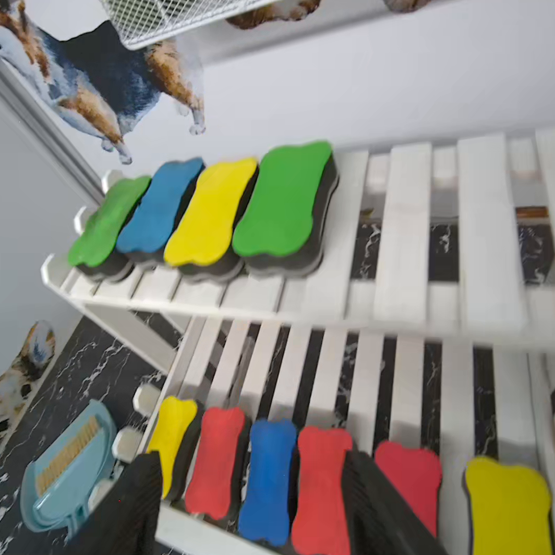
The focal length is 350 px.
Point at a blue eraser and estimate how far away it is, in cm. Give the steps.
Position in the image: (266, 520)
Edge pixels: (248, 478), (289, 484)
Size in the image = √((289 − 248)² + (484 − 478)²) = 41 px
Actual size ≈ 2.9 cm
Distance from the camera = focal length × actual size / size in the image = 350 × 2.9 / 41 = 24.8 cm
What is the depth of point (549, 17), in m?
0.32
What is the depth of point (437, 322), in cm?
13.1
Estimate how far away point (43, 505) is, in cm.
44.6
